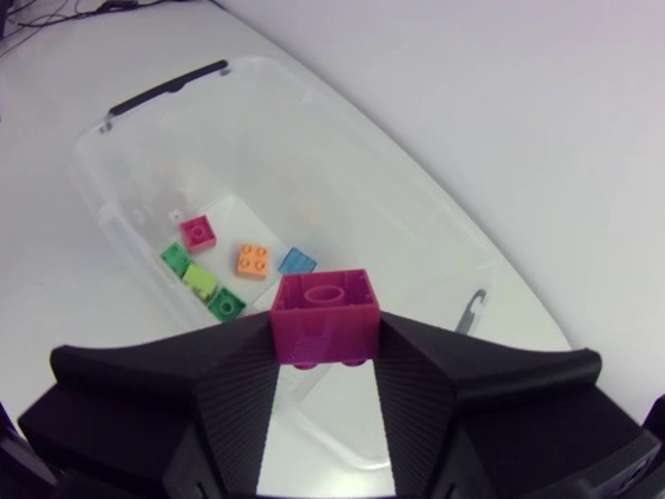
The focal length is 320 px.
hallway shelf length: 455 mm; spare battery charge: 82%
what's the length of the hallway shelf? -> the hallway shelf is 455 mm long.
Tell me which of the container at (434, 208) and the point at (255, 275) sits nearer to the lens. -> the container at (434, 208)
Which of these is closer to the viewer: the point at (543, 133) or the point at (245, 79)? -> the point at (245, 79)
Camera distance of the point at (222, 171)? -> 0.323 m
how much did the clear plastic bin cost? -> i can't tell what the bin cost from a photo.
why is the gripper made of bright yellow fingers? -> the gripper's fingers are actually black, not bright yellow.
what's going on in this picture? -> a black gripper is holding a magenta toy brick above a clear plastic bin with a few colorful toy bricks inside, on a pale surface.
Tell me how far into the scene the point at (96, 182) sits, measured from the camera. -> 0.144 m
